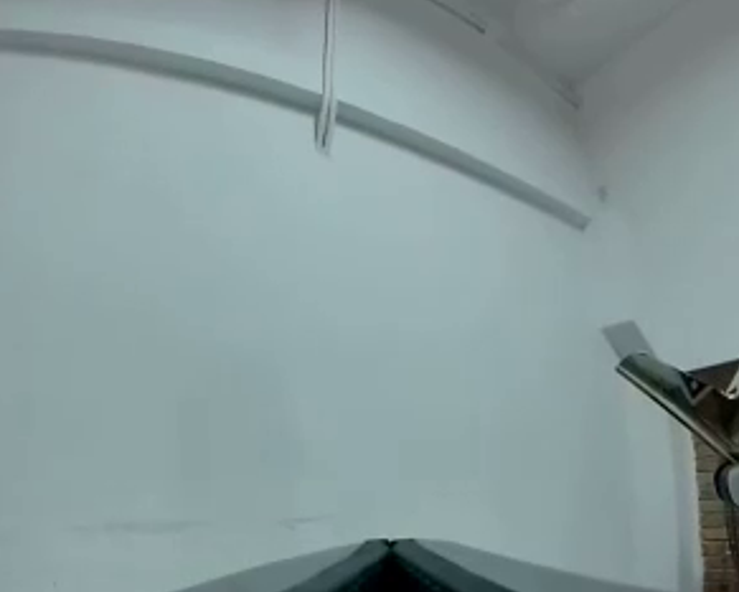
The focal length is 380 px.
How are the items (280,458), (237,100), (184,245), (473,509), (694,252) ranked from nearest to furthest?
(280,458) → (184,245) → (473,509) → (237,100) → (694,252)

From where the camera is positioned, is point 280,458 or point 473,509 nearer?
point 280,458

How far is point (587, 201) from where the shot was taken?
164.9 centimetres

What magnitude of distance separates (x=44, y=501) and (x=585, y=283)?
6.077 ft

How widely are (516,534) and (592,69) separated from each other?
2425mm

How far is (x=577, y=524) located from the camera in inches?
40.90

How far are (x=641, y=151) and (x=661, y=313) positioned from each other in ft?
2.710

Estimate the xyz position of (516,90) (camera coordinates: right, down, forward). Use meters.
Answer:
(0.688, -1.001, 1.694)

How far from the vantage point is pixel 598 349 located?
140.1cm

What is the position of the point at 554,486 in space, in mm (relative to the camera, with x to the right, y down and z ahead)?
(593, 594, 1043)

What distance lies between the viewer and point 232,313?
797mm

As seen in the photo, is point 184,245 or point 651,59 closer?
point 184,245

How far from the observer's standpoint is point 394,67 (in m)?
1.304

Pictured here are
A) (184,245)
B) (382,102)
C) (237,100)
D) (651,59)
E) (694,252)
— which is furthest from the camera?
(651,59)

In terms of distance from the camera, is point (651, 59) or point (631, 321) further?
point (651, 59)

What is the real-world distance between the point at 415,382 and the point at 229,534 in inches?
21.83

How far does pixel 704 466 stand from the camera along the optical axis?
3.834 feet

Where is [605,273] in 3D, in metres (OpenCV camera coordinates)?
(1.041, -0.126, 1.545)

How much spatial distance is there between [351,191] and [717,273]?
56.53 inches

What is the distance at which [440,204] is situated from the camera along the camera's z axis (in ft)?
4.010

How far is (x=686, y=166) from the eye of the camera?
140.1 centimetres

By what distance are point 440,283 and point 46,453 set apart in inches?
40.05

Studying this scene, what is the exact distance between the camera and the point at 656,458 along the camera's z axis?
4.012ft
